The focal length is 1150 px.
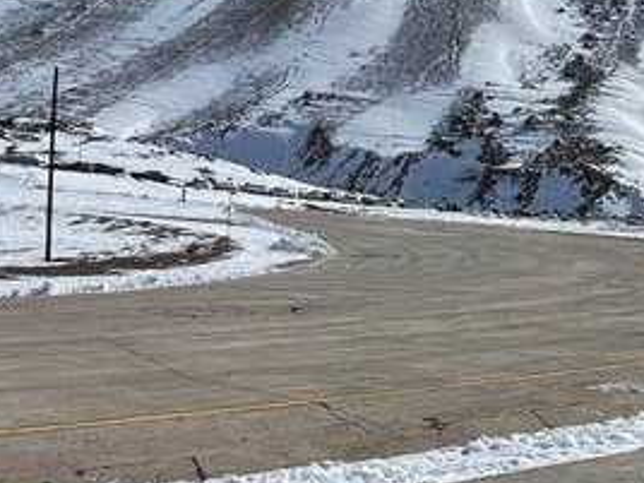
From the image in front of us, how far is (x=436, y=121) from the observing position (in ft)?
259

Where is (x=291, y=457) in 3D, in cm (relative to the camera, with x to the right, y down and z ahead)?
(-16, 165, 937)

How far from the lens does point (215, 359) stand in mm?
14835

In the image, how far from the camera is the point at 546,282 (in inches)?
1052

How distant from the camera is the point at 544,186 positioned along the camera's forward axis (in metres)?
65.0

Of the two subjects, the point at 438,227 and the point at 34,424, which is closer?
the point at 34,424

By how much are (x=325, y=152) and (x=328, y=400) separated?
67253mm

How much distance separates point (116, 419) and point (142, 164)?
205 feet

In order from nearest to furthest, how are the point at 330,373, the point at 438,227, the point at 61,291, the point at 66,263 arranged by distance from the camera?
the point at 330,373 → the point at 61,291 → the point at 66,263 → the point at 438,227

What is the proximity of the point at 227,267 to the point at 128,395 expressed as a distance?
17647 millimetres

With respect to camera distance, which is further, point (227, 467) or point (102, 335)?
point (102, 335)

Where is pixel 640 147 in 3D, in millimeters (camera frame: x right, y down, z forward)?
(19297, -5619, 68227)

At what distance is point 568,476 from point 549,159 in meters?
61.0

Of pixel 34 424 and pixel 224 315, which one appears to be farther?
pixel 224 315

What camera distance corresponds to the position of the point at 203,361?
48.1ft

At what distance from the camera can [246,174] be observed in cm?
7459

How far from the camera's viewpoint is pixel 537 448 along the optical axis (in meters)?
9.23

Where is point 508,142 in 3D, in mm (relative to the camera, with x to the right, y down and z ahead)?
(11757, -6187, 72548)

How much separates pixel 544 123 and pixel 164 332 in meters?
59.4

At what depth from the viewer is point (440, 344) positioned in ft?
52.6

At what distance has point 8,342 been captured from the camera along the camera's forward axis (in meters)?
16.5

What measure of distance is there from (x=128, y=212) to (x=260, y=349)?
35.3 meters

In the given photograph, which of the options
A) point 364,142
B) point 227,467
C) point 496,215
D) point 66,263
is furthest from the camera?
point 364,142
